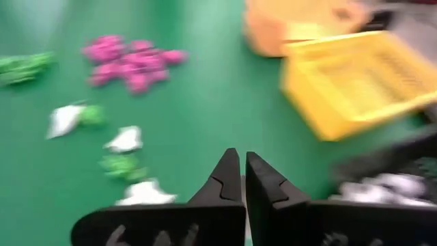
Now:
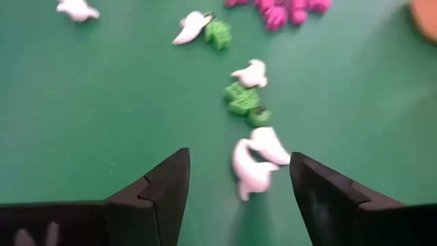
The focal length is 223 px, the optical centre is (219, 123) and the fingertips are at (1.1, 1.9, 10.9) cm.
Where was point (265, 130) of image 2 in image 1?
[142, 185]
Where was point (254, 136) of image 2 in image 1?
[134, 193]
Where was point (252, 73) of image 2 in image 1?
[124, 141]
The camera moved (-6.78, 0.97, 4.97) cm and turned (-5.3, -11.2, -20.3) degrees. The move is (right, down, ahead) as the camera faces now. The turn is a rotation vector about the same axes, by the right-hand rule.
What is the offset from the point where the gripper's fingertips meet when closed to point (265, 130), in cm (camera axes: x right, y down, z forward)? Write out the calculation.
Match in image 1: (142, 185)
Lens distortion: small
Corrected for the turn = (142, 185) rotated by (5.3, 11.2, 20.3) degrees = (176, 140)
Parallax in x = 176 - 265 = -89 px
Pixels from centre = 176 - 219 = -43 px
Depth = (focal length · move right - pixels from centre · move ahead) / parallax = (223 · (-6.78) - (-43) · 4.97) / (-89) = (-1511.94 - (-213.71)) / (-89) = -1298.23 / (-89) = 14.6 cm
Right of the camera = (x - centre x) · depth / focal length = (265 - 219) · 14.6 / 223 = 3.0 cm
Down from the camera = (y - centre y) · depth / focal length = (130 - 123) · 14.6 / 223 = 0.5 cm
Offset = (right, down, depth) - fingertips = (3.0, 0.5, 14.6) - (1.1, 1.9, 10.9) = (1.9, -1.4, 3.7) cm
Between the fingers? no
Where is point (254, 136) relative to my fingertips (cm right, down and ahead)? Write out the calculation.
Match in image 1: (134, 193)
Lens distortion: small
Corrected for the turn = (134, 193) rotated by (5.3, 11.2, 20.3) degrees = (168, 144)
Parallax in x = 168 - 254 = -86 px
Pixels from centre = 168 - 219 = -51 px
Depth = (focal length · move right - pixels from centre · move ahead) / parallax = (223 · (-6.78) - (-51) · 4.97) / (-86) = (-1511.94 - (-253.47)) / (-86) = -1258.47 / (-86) = 14.6 cm
Right of the camera = (x - centre x) · depth / focal length = (254 - 219) · 14.6 / 223 = 2.3 cm
Down from the camera = (y - centre y) · depth / focal length = (136 - 123) · 14.6 / 223 = 0.9 cm
Offset = (right, down, depth) - fingertips = (2.3, 0.9, 14.6) - (1.1, 1.9, 10.9) = (1.2, -1.0, 3.7) cm
Between the fingers? no
